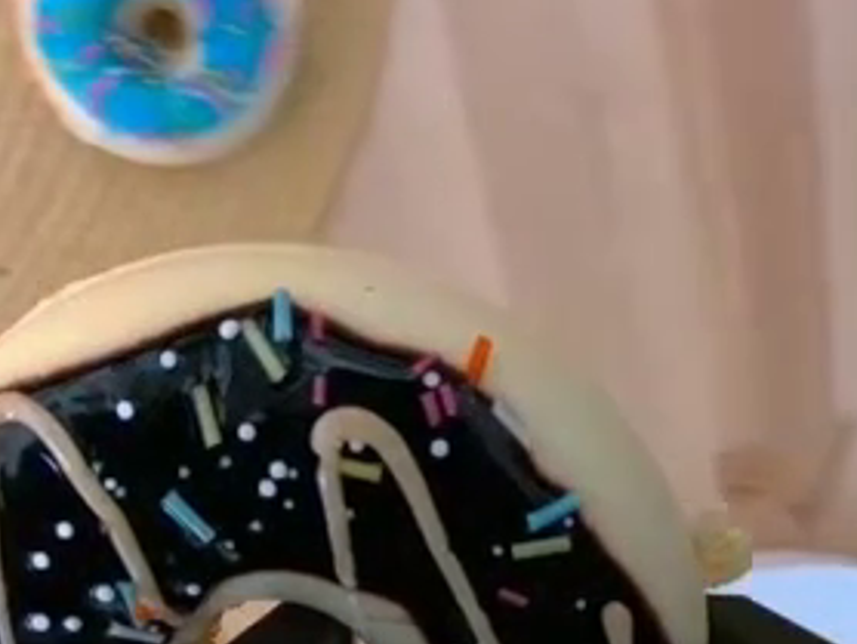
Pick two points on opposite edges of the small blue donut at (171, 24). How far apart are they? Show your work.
Real size ≈ 4.9 cm
Opposite edges: (20, 24), (294, 24)
Size in pixels = 294 − 20 = 274 px
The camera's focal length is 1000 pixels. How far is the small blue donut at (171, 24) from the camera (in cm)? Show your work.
Distance = focal length × real size ÷ size in pixels = 1000 × 4.9 ÷ 274 = 17.9 cm
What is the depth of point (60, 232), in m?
0.21
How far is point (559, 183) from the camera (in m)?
0.22
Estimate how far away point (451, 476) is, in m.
0.08
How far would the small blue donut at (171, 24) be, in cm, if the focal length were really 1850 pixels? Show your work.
Distance = focal length × real size ÷ size in pixels = 1850 × 4.9 ÷ 274 = 33.1 cm
